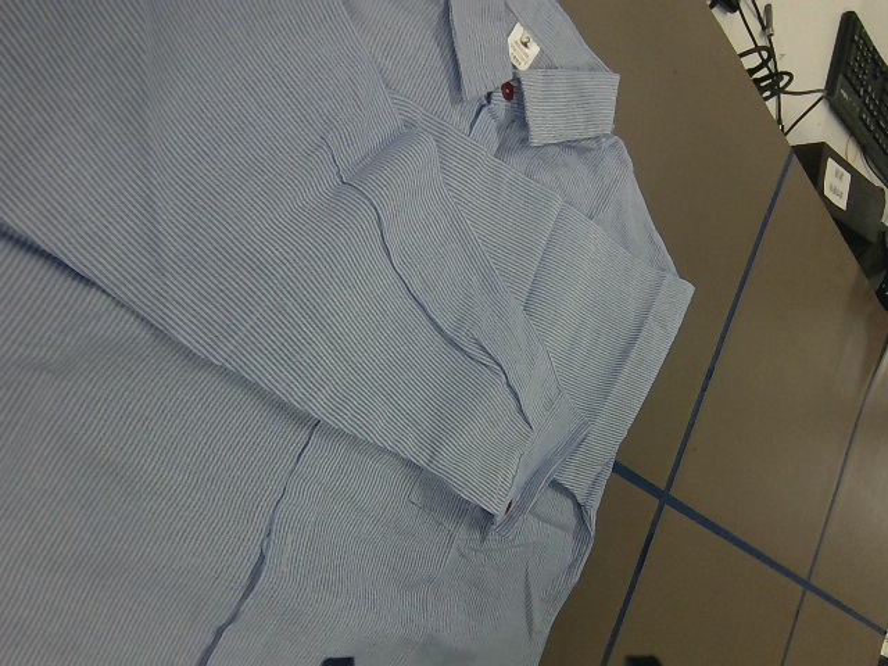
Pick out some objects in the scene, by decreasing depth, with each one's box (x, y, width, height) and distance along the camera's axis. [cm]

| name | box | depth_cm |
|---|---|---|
| black keyboard | [826, 11, 62, 171] | 98.3 |
| black box | [794, 142, 91, 101] | 90.4 |
| black cable | [740, 4, 52, 126] | 75.4 |
| blue striped shirt | [0, 0, 691, 665] | 35.8 |

